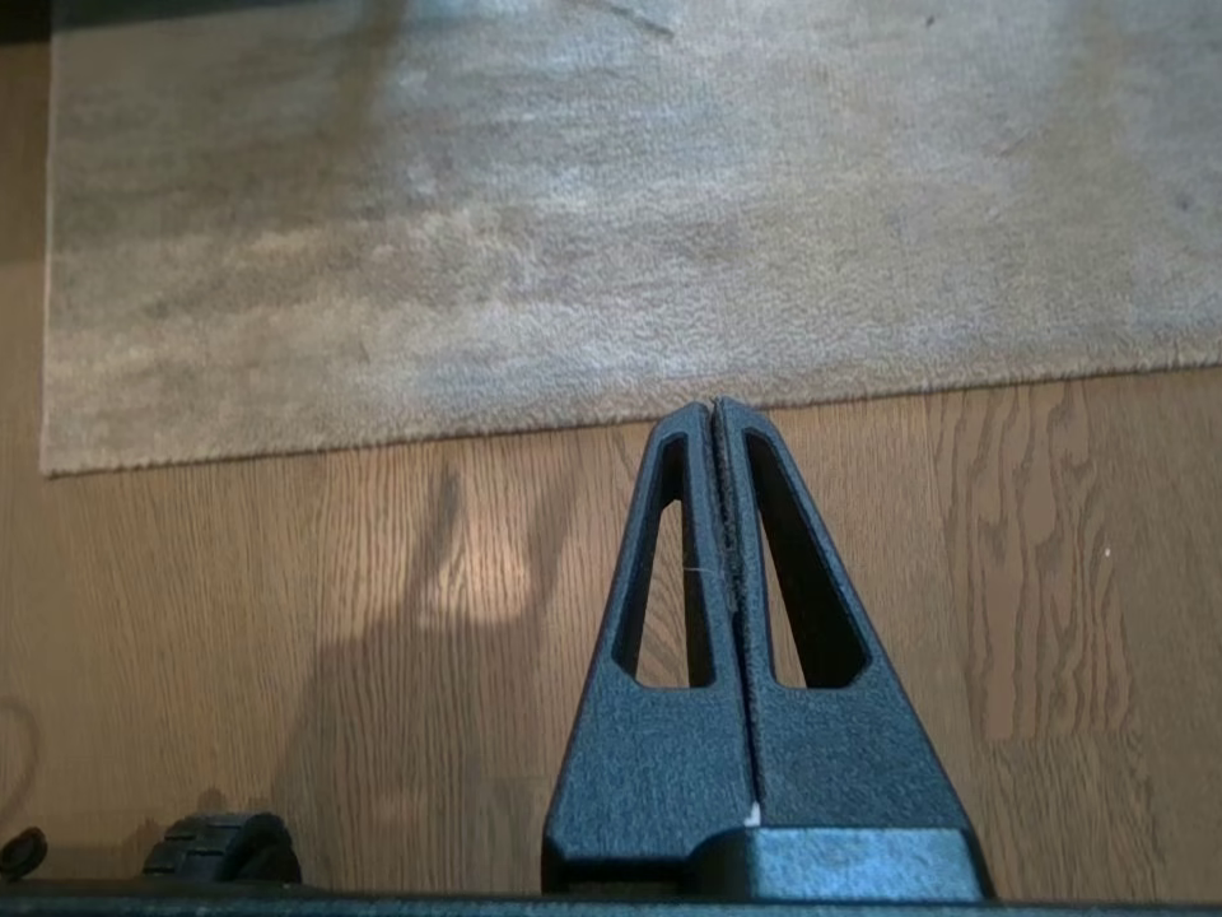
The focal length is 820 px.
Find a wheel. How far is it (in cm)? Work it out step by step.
Pixel: (232, 845)
Endpoints: (156, 845), (292, 848)
Size in pixels = sqrt((292 - 156)^2 + (848 - 845)^2) = 136 px
Actual size ≈ 9.4 cm
Distance from the camera = focal length * actual size / size in pixels = 820 * 9.4 / 136 = 56.7 cm
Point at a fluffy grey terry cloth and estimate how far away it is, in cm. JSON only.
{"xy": [442, 218], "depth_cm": 69.3}
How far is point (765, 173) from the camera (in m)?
0.683
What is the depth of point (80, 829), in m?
0.646
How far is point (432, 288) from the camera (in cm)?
68.5
